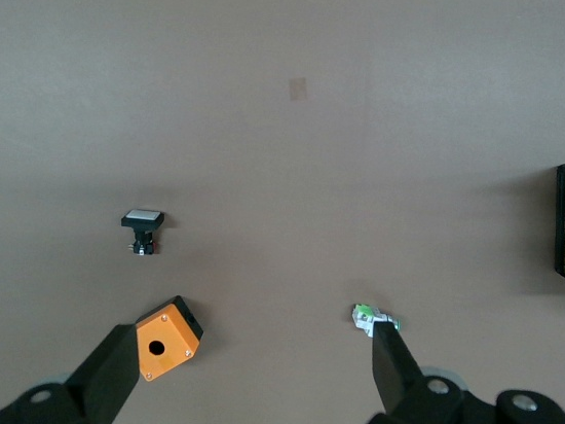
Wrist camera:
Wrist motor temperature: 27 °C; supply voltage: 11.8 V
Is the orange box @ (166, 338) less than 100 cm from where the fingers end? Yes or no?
yes

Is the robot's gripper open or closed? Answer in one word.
Open

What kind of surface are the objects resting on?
A plain greyish-beige surface

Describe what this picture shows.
A plain greyish surface holds a small black component with a pale top, an orange and black block by the left gripper finger, and a small white and green item by the right one.

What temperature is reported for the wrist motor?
27 °C

